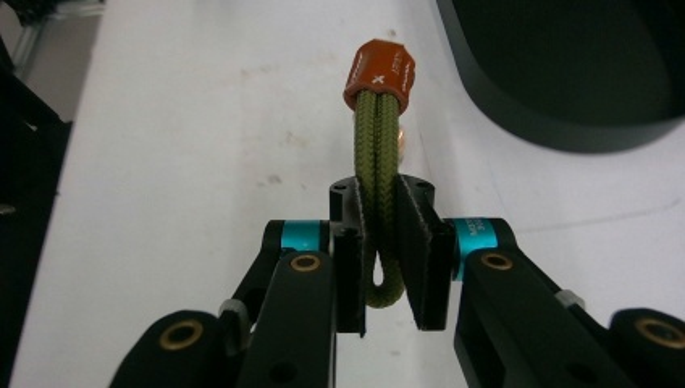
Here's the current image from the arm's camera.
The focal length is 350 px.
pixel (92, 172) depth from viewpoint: 10.1 inches
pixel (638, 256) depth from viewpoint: 7.4 inches
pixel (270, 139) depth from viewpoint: 9.8 inches
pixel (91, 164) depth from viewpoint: 10.2 inches
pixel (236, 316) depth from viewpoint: 2.5 inches
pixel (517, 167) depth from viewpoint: 8.5 inches
